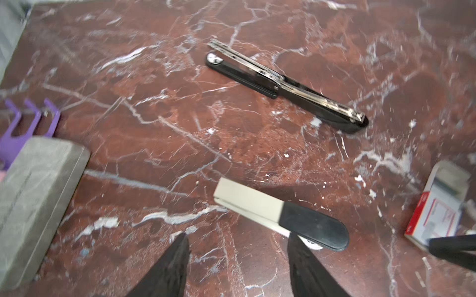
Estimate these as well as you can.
TCP to the grey stapler @ (281, 214) along tool axis (mm):
66
required lateral move for the black stapler @ (285, 85):
right
the black stapler @ (285, 85) forward separation from fingertips along the gripper's pointing direction (mm):
224
